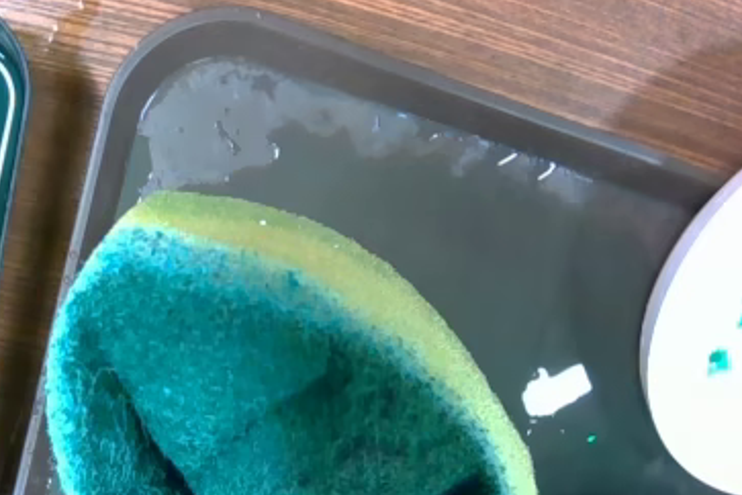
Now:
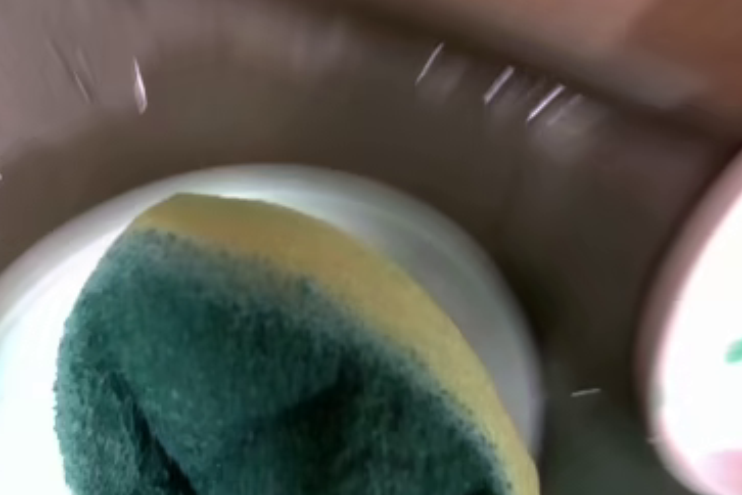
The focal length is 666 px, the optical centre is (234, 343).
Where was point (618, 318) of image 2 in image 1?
[616, 331]
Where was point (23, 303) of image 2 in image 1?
hidden
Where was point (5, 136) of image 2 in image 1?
[181, 178]
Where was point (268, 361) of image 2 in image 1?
moved
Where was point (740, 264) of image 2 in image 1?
[709, 291]
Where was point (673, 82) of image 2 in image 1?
[648, 156]
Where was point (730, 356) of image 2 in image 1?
[710, 366]
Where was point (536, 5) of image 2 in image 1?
[542, 101]
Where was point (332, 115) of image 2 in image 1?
[396, 172]
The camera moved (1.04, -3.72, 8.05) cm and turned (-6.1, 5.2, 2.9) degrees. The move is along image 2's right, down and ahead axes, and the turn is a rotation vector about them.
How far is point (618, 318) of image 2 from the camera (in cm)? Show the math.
Match in image 1: (616, 331)
Lens distortion: small
Corrected for the turn = (616, 331) rotated by (6.1, -5.2, -2.9) degrees = (540, 245)
Shift in x = 540 - 618 = -78 px
Pixels from centre = 540 - 234 = 306 px
Depth = (focal length × move right - pixels from centre × move ahead) / shift = (666 × 1.04 - 306 × 8.05) / (-78) = (692.64 - 2463.3) / (-78) = -1770.66 / (-78) = 22.7 cm
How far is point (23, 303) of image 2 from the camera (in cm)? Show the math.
Match in image 1: hidden, so can't triangulate
Depth by eye ≈ 18.0 cm
